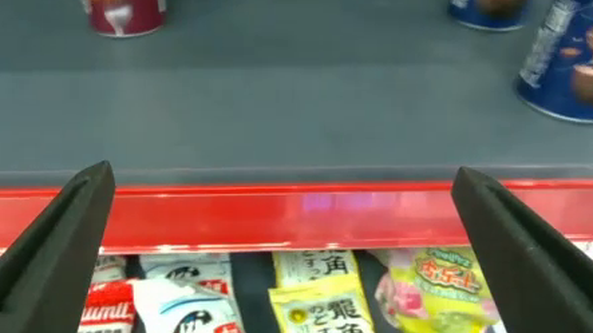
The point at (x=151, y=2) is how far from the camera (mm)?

312 mm

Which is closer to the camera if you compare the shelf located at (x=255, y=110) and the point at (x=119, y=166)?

the point at (x=119, y=166)

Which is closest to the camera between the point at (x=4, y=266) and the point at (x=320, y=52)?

the point at (x=4, y=266)

